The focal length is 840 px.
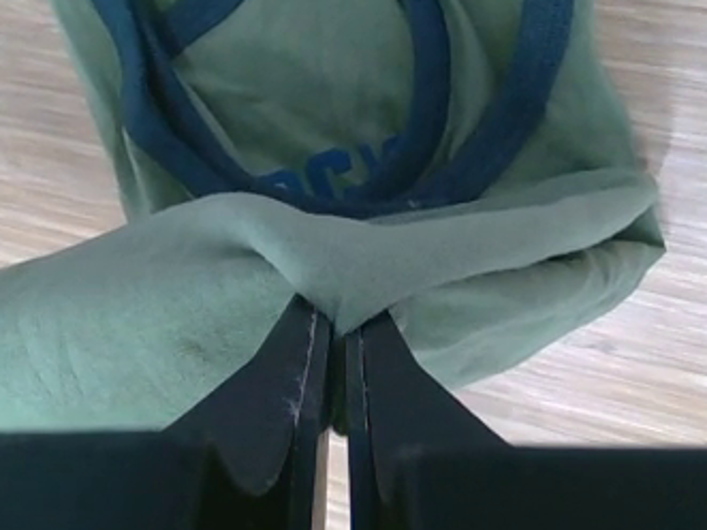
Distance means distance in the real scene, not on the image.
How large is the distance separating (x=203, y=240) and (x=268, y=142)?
0.523 feet

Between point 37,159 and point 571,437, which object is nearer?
point 571,437

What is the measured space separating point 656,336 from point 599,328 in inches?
0.81

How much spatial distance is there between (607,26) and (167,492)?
0.267m

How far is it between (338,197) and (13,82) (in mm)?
157

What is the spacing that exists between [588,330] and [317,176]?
4.62 inches

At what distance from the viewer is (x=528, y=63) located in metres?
0.274

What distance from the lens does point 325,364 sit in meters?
0.107

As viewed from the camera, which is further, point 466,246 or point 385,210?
point 385,210

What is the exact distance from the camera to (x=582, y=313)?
27.6 centimetres

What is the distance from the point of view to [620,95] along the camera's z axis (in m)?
0.277

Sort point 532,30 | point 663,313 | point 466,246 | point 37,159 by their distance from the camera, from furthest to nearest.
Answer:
point 37,159, point 663,313, point 532,30, point 466,246

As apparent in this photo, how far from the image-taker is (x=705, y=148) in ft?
0.905

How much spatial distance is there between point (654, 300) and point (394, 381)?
9.07 inches

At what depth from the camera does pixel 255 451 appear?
0.077 m

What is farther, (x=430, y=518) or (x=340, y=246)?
(x=340, y=246)

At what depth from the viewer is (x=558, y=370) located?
0.328 metres

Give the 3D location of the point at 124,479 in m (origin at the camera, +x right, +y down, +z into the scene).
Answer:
(-0.009, 0.009, 0.034)

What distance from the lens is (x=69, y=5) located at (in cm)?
32.4

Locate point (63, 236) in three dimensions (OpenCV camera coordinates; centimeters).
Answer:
(-13.3, -1.3, 38.3)

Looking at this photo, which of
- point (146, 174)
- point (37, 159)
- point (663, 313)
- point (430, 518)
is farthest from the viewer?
point (37, 159)

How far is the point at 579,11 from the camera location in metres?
0.268

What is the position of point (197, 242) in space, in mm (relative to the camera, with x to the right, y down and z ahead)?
(-32, -5, 169)
